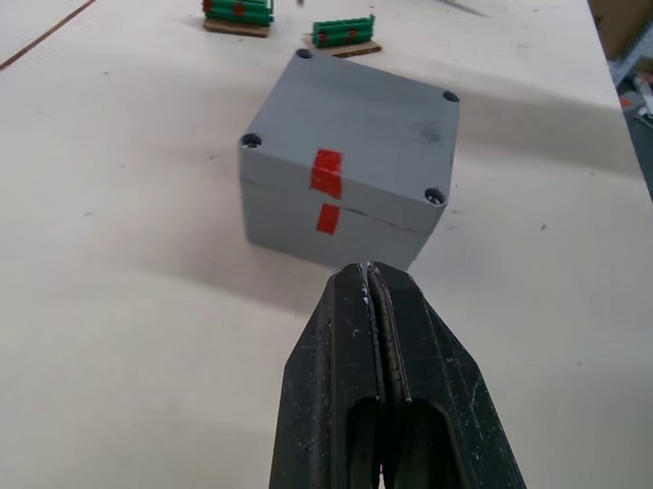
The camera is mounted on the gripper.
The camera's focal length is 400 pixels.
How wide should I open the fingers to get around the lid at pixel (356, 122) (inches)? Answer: To grasp the lid at pixel (356, 122), the gripper must open about 2.8 in.
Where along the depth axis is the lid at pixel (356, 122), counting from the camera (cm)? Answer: The estimated depth of the lid at pixel (356, 122) from the camera is 15.0 cm.
